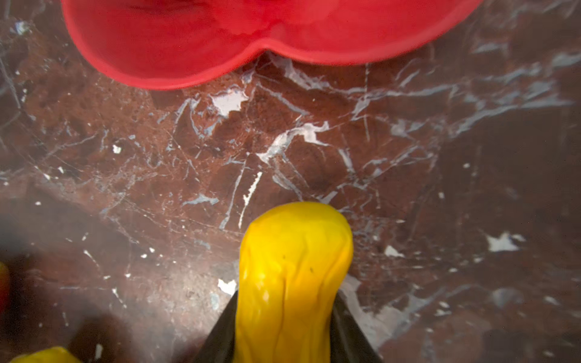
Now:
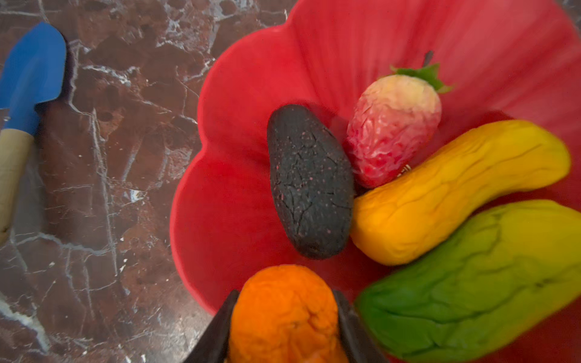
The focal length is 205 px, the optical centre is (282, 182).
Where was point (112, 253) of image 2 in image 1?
[11, 89]
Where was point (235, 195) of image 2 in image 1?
out of view
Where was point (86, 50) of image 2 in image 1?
out of view
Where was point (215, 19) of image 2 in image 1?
out of view
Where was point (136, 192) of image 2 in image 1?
[21, 25]
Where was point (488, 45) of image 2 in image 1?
out of view
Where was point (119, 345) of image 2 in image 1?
[36, 167]
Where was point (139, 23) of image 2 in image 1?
out of view
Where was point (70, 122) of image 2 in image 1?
out of view
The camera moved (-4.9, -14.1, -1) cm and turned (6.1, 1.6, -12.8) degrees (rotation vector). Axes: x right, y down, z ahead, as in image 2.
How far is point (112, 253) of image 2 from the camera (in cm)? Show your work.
Same point in image 1: (11, 89)
Lens distortion: small
Corrected for the turn = (11, 89) rotated by (-6.1, -1.6, 12.8) degrees = (36, 55)
Parallax in y = 55 - 253 = -198 px
Pixels from centre = 55 - 182 = -127 px
Depth = (focal length · move down - pixels from centre · move ahead) / parallax = (205 · (-14.1) - (-127) · (-1)) / (-198) = (-2890.5 - 127) / (-198) = -3017.5 / (-198) = 15.2 cm
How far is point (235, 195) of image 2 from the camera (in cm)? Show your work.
Same point in image 1: out of view, so can't triangulate
Depth by eye ≈ 13.2 cm
